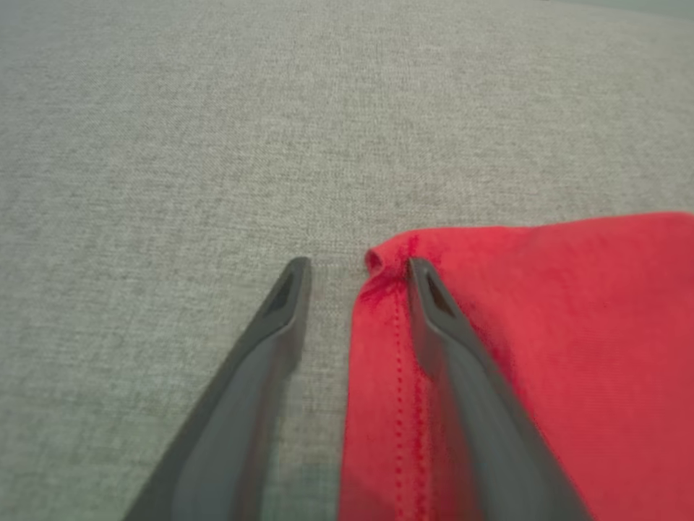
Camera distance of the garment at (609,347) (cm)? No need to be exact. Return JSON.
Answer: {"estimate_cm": 9}
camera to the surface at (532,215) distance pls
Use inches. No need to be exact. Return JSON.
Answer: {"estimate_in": 4}
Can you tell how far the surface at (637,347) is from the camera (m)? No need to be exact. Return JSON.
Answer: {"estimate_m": 0.09}
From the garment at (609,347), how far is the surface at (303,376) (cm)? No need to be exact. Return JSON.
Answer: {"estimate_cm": 8}
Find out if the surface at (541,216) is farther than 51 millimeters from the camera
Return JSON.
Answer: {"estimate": true}
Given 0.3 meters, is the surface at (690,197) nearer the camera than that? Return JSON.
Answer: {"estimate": true}
